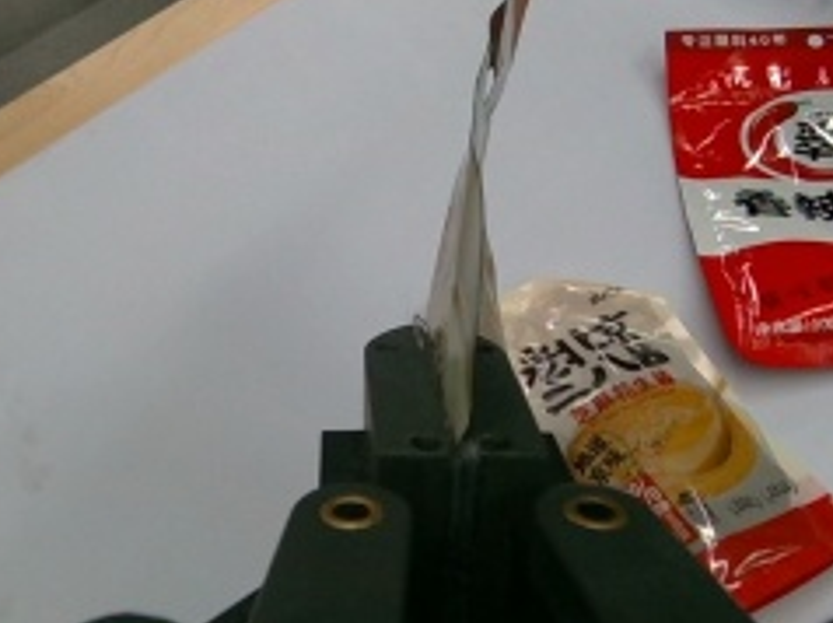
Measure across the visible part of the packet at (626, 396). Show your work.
Physical span ≈ 15.9 cm
Endpoints: (526, 284), (796, 587)
Span in the image = √((796 - 526)² + (587 - 284)²) = 406 px
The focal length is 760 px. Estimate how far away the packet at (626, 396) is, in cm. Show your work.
Depth = focal length · physical span / span in the image = 760 · 15.9 / 406 = 29.8 cm
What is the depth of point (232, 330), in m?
0.359
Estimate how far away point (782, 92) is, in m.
0.404
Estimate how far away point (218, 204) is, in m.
0.407
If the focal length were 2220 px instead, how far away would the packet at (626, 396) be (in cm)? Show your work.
Depth = focal length · physical span / span in the image = 2220 · 15.9 / 406 = 86.9 cm
